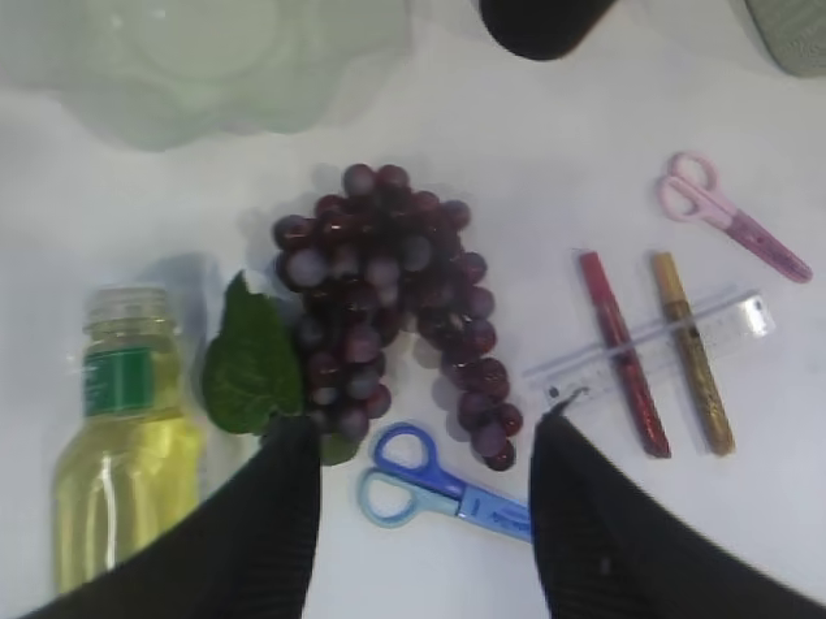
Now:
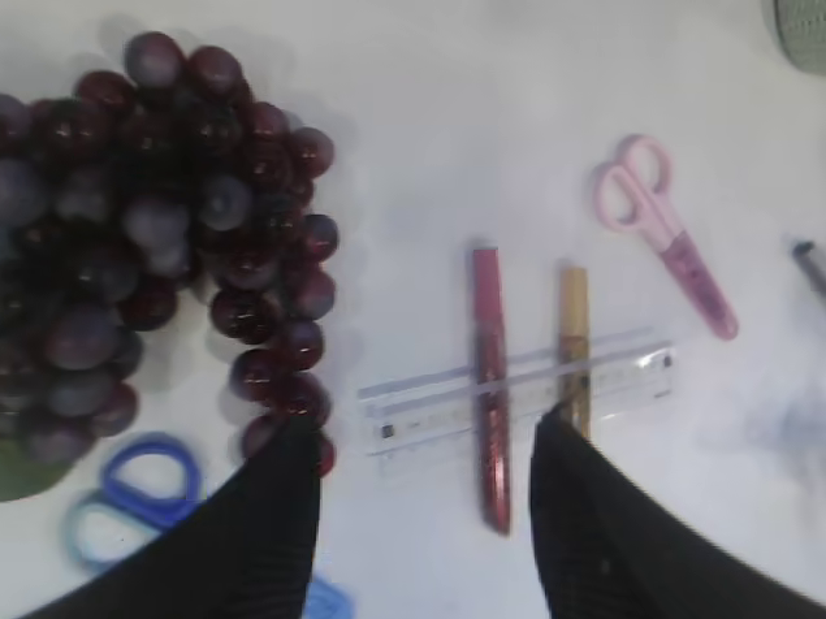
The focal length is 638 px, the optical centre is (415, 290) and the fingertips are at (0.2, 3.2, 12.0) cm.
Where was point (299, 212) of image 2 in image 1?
[459, 251]
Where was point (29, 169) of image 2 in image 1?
[316, 252]
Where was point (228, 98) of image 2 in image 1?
[401, 193]
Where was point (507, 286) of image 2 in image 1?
[612, 276]
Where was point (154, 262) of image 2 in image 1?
[383, 298]
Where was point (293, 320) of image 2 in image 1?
[471, 323]
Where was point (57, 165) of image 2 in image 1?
[328, 247]
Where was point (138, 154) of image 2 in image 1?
[363, 234]
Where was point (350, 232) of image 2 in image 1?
[493, 259]
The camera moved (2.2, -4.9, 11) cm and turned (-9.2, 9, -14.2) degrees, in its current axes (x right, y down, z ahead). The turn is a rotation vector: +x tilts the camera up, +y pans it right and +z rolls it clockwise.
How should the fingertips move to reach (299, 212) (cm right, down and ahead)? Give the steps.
In image 1: (459, 251)
Lens distortion: small
Corrected for the turn = (459, 251) rotated by (9.2, -9, 14.2) degrees = (381, 147)
Disparity in x = 381 - 299 = 82 px
Pixels from centre = 381 - 415 = -34 px
Depth = (focal length × move right - pixels from centre × move ahead) / disparity = (638 × 2.2 - (-34) × 11) / 82 = (1403.6 - (-374)) / 82 = 1777.6 / 82 = 21.7 cm
Right of the camera = (x - centre x) × depth / focal length = (299 - 415) × 21.7 / 638 = -3.9 cm
Down from the camera = (y - centre y) × depth / focal length = (212 - 290) × 21.7 / 638 = -2.7 cm
From the fingertips = (right, down, depth) - fingertips = (-3.9, -2.7, 21.7) - (0.2, 3.2, 12.0) = (-4.1, -5.9, 9.7) cm
Between the fingers? no
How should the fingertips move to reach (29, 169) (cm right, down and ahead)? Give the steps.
In image 1: (316, 252)
Lens distortion: small
Corrected for the turn = (316, 252) rotated by (9.2, -9, 14.2) degrees = (233, 107)
Disparity in x = 233 - 29 = 204 px
Pixels from centre = 233 - 415 = -182 px
Depth = (focal length × move right - pixels from centre × move ahead) / disparity = (638 × 2.2 - (-182) × 11) / 204 = (1403.6 - (-2002)) / 204 = 3405.6 / 204 = 16.7 cm
Right of the camera = (x - centre x) × depth / focal length = (29 - 415) × 16.7 / 638 = -10.1 cm
Down from the camera = (y - centre y) × depth / focal length = (169 - 290) × 16.7 / 638 = -3.2 cm
From the fingertips = (right, down, depth) - fingertips = (-10.1, -3.2, 16.7) - (0.2, 3.2, 12.0) = (-10.3, -6.4, 4.7) cm
Between the fingers? no
